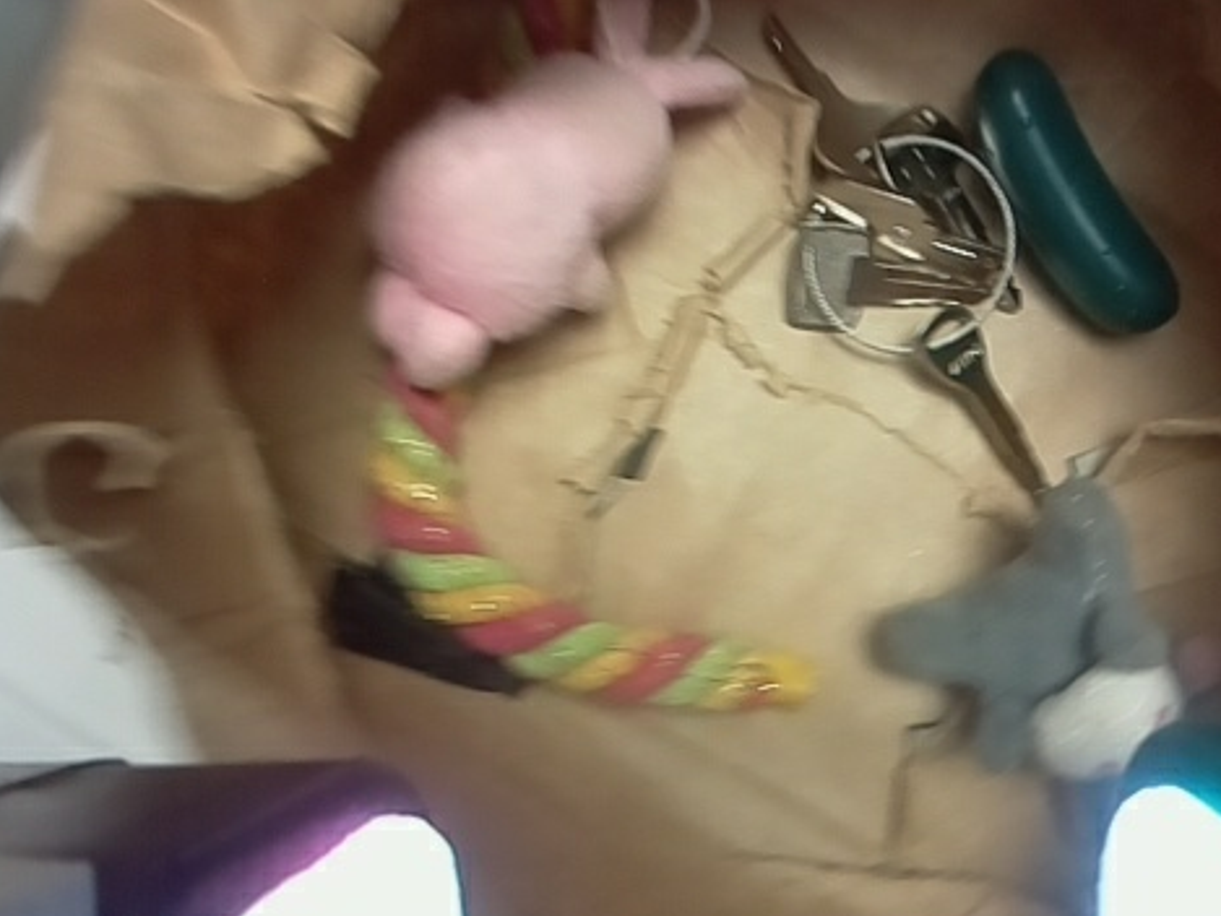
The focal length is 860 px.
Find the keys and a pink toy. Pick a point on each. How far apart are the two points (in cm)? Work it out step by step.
Keys: pixel (894, 238), depth ~ 20.8 cm
Pink toy: pixel (511, 196), depth ~ 15.7 cm
Offset across the image ~ 8.0 cm
Depth offset = 20.8 - 15.7 = 5.1 cm
Total distance = sqrt(offset across the image**2 + depth offset**2) = sqrt(8.0**2 + 5.1**2) = 9.5 cm
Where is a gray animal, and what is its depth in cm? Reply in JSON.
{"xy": [1042, 633], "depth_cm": 18.6}
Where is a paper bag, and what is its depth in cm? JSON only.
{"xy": [214, 29], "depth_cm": 10.8}
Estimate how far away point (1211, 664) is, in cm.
21.3
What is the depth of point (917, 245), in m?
0.21
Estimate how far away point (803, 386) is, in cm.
21.4
